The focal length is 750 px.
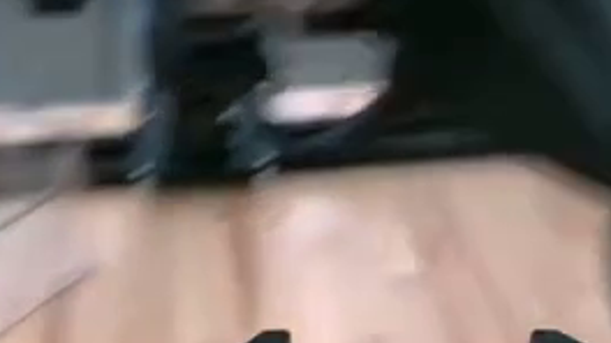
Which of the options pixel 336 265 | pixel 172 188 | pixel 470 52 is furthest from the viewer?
pixel 172 188

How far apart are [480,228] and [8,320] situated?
37.3 cm

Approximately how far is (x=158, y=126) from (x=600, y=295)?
16.99 inches

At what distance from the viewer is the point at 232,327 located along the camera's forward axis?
0.52m

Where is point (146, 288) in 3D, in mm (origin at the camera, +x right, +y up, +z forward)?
(-119, -89, 567)

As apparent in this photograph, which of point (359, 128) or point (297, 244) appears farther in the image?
point (359, 128)

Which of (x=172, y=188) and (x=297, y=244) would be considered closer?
(x=297, y=244)

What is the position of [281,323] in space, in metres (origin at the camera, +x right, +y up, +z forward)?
(-0.017, -0.108, 0.527)

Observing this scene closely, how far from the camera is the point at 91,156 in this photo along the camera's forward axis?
721mm

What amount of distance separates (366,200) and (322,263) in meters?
0.10

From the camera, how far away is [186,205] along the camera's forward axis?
0.67 m

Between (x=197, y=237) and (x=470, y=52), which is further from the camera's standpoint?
(x=197, y=237)

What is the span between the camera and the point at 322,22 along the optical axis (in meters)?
0.20

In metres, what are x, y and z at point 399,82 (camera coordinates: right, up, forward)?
(0.025, 0.023, 0.201)

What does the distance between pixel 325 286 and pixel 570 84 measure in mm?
408

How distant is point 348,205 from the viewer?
2.169 feet

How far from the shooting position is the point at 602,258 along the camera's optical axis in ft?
1.91

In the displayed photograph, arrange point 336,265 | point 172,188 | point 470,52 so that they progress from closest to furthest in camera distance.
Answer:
point 470,52 < point 336,265 < point 172,188

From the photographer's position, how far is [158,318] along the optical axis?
1.759ft

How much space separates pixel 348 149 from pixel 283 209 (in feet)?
0.34

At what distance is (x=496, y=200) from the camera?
658mm

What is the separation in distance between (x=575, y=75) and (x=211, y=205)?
518 mm

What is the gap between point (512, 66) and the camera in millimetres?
183
